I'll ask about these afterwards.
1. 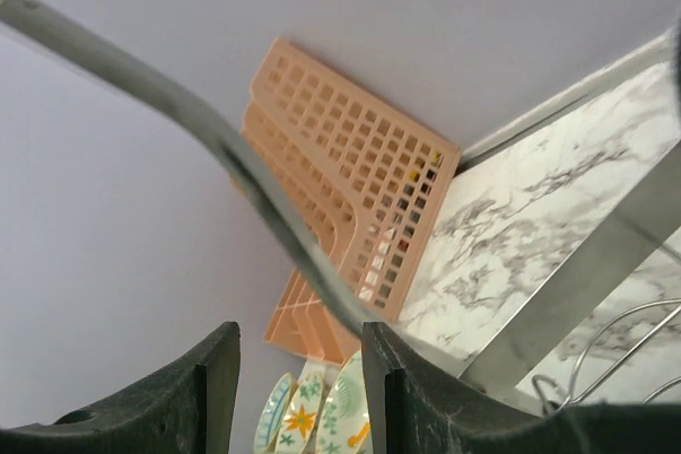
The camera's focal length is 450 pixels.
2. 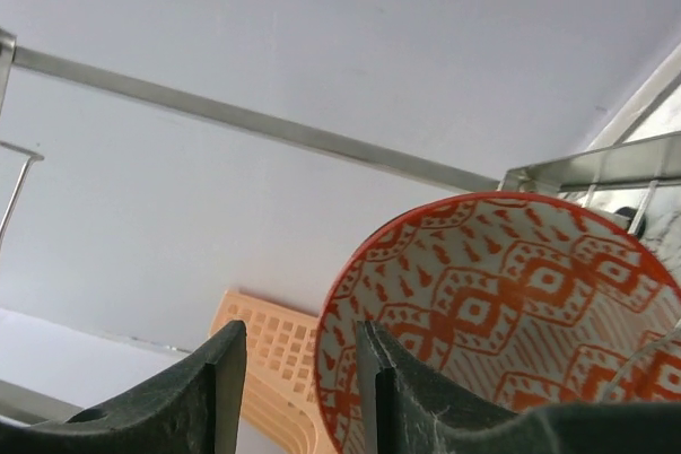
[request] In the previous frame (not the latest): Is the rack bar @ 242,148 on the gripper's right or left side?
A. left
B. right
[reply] A
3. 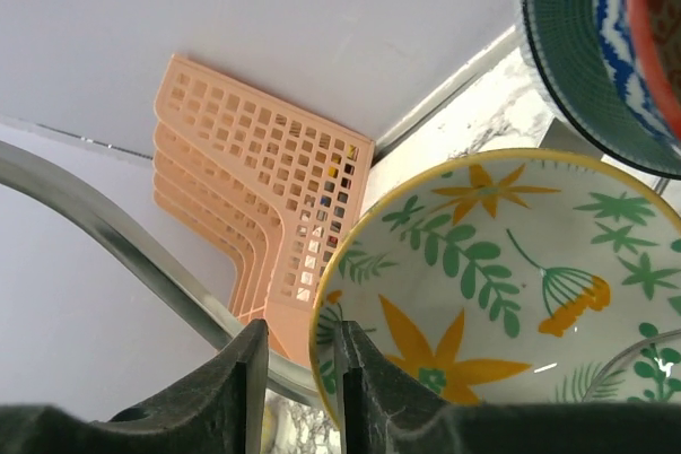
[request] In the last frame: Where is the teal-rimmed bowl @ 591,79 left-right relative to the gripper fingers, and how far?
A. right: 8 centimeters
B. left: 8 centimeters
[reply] A
